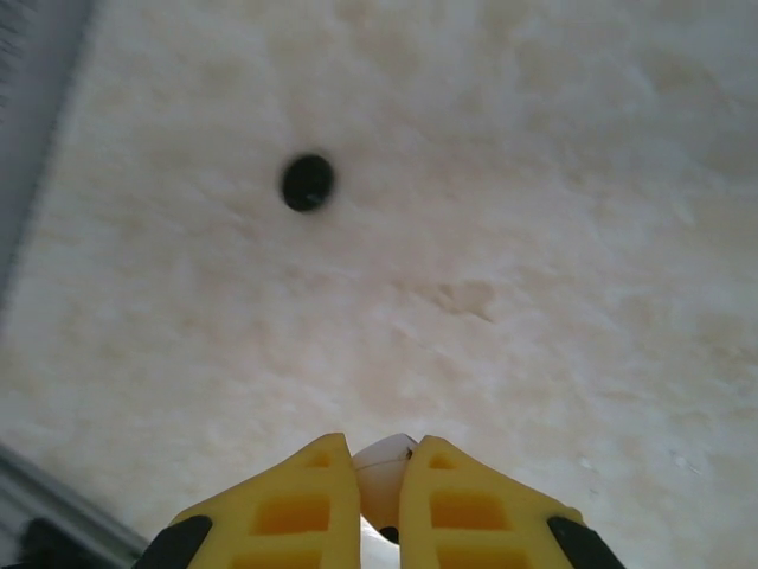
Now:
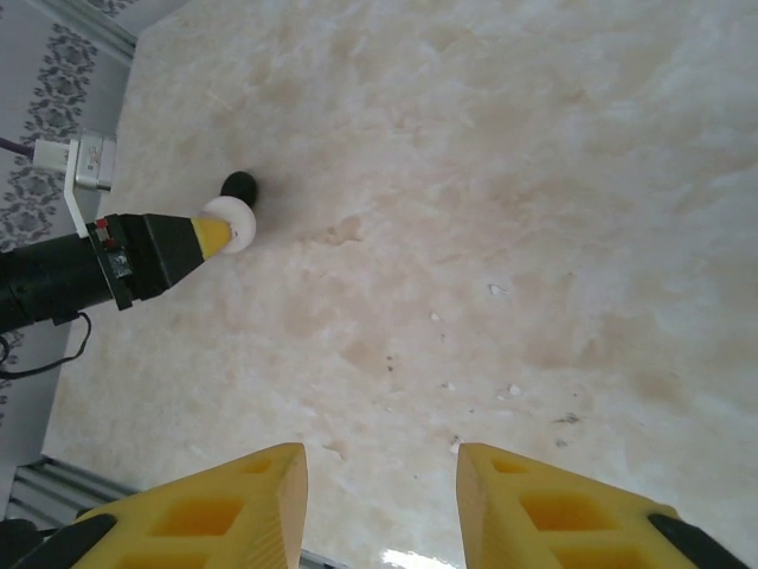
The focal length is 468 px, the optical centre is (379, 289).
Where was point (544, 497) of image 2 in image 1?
on the gripper
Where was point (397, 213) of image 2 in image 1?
[552, 305]
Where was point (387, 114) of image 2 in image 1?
[559, 154]
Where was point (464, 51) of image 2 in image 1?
[699, 107]
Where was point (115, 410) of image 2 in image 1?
[86, 408]
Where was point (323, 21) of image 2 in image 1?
out of view
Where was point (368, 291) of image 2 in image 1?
[493, 393]
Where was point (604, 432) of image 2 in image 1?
out of view
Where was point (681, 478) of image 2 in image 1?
out of view
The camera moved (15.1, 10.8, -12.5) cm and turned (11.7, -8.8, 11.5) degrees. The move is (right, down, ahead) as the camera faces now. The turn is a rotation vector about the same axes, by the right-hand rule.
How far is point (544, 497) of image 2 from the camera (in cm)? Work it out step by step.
Match in image 1: it moves with the camera, so can't triangulate
Depth by eye ~ 7.0 cm
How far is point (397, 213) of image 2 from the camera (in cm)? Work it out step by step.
Match in image 1: (552, 305)
Lens distortion: small
Without the rotation = (552, 305) rotated by (-11.7, 8.8, -11.5) degrees = (654, 361)
Disparity in x = 654 - 397 = 257 px
Pixels from centre = 654 - 379 = 275 px
Depth = (focal length * move right - pixels from centre * move ahead) / disparity = (468 * 15.1 - 275 * (-12.5)) / 257 = (7066.8 - (-3437.5)) / 257 = 10504.3 / 257 = 40.9 cm
